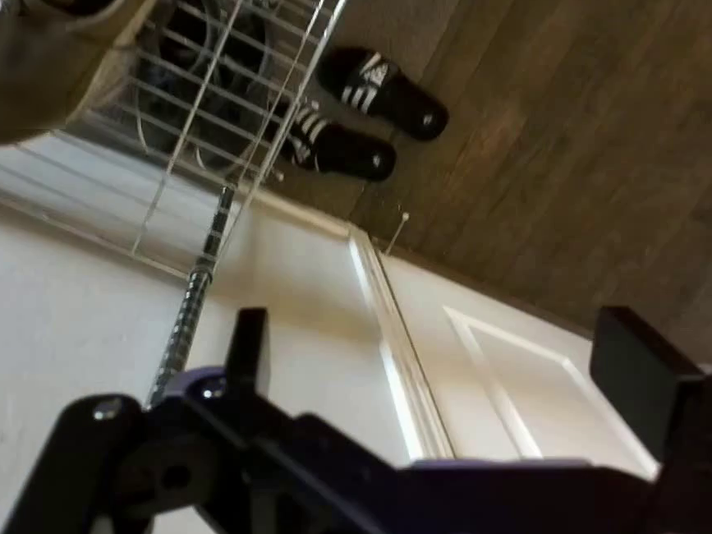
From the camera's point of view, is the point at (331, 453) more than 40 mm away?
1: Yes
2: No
1
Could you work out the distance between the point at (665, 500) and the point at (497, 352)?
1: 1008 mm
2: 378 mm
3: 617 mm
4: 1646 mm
1
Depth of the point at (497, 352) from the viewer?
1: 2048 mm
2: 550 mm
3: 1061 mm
3
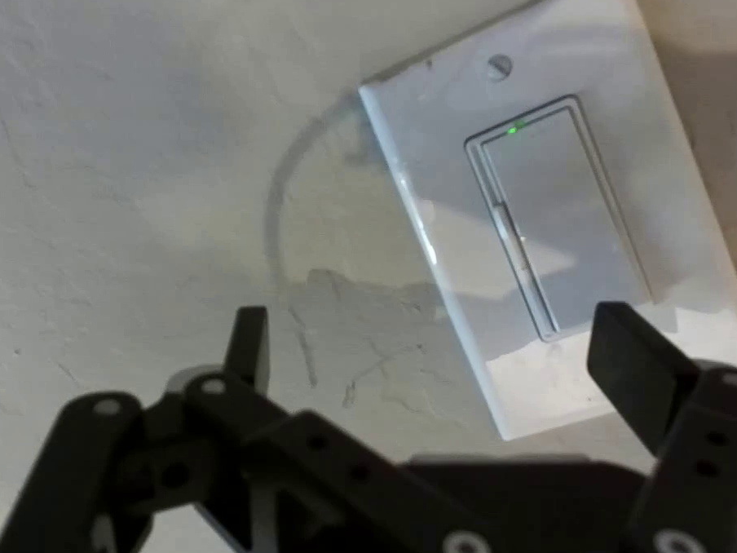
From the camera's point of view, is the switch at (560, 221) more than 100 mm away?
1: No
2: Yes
2
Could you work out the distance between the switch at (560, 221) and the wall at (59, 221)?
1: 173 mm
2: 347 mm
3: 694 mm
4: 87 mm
1
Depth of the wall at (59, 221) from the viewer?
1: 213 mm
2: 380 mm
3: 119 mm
1
